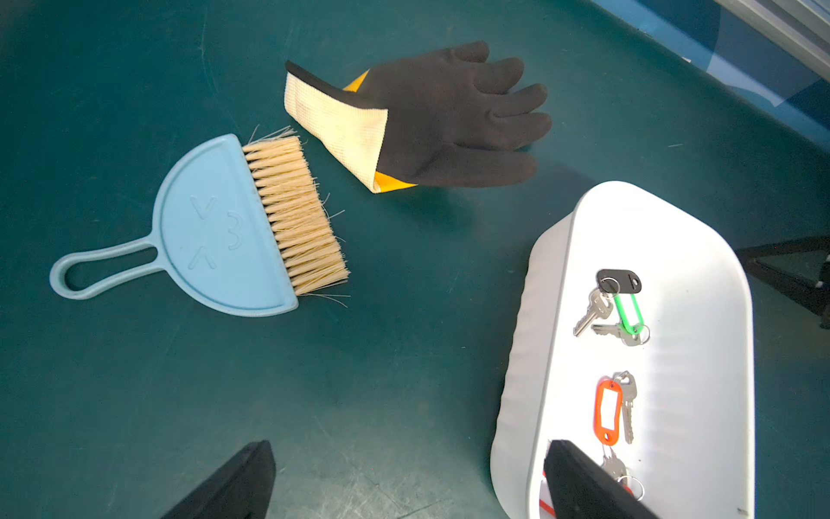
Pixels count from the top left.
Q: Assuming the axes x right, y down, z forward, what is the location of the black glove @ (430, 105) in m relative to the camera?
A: (0.016, -0.123, 0.224)
